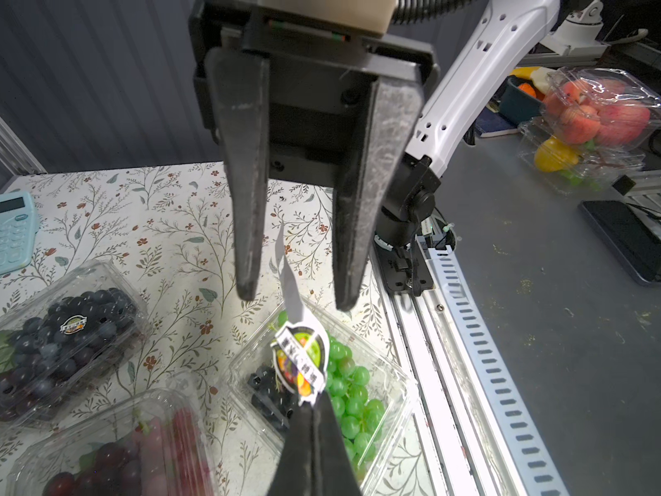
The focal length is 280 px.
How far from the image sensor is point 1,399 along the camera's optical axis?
0.256 meters

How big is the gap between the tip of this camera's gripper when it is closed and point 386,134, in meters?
0.092

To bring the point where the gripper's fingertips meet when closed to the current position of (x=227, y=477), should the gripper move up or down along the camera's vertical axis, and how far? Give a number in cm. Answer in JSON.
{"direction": "down", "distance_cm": 17.2}

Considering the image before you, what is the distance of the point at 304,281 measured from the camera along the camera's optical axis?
425 millimetres

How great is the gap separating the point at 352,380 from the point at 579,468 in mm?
244

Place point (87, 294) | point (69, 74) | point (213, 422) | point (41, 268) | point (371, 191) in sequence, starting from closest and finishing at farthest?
point (371, 191), point (213, 422), point (87, 294), point (41, 268), point (69, 74)

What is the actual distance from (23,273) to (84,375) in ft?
0.902

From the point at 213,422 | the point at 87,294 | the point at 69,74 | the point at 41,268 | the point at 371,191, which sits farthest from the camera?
the point at 69,74

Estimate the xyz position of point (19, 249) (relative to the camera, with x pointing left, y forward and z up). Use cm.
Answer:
(51.1, 42.0, -0.2)

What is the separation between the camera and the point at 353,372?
0.306 metres

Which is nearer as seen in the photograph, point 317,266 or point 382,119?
point 382,119

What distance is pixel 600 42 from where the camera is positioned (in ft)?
3.154

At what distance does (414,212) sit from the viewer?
37.1 cm

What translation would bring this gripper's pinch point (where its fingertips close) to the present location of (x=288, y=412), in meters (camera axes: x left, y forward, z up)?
(0.035, 0.178, -0.102)

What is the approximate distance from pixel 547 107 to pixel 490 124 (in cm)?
13.6

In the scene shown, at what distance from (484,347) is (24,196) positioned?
784 mm

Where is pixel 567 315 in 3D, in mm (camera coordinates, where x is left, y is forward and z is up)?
(-327, 409, -87)

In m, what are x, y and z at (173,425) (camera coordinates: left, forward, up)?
(0.151, 0.257, -0.160)

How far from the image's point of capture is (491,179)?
0.587 meters

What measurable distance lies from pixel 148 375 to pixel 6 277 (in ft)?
1.035

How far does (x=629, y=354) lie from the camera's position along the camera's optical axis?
379 millimetres

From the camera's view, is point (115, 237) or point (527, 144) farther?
point (527, 144)

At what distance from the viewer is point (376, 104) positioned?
102 millimetres

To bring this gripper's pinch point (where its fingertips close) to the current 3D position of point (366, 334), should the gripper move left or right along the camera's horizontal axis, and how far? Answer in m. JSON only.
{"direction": "right", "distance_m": 0.054}

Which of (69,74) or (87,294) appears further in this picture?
(69,74)

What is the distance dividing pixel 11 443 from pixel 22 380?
8.1 centimetres

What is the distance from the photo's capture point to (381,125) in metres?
0.101
